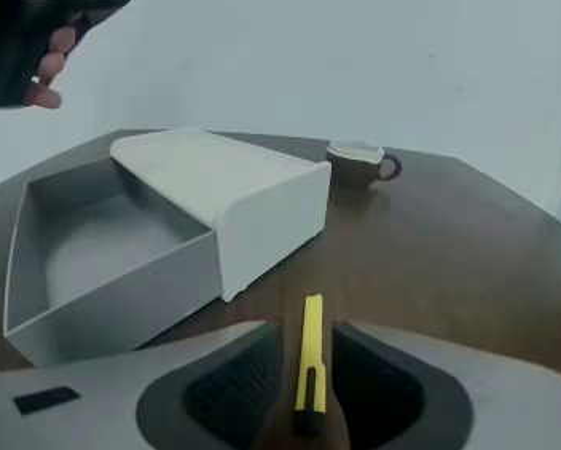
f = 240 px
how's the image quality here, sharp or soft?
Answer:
it's a bit soft and blurry, with dull, muted lighting.
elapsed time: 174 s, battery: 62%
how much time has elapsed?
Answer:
174 seconds have elapsed.
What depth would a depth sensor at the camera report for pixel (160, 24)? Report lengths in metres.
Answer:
0.583 m
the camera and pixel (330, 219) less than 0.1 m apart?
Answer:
no
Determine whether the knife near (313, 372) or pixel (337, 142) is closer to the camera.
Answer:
the knife near (313, 372)
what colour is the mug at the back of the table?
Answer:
dark brown with a white top
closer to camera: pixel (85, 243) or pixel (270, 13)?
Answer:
pixel (85, 243)
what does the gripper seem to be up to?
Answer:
it looks like it's lining up to pick up the small item between its fingers, maybe to put it in the open drawer.
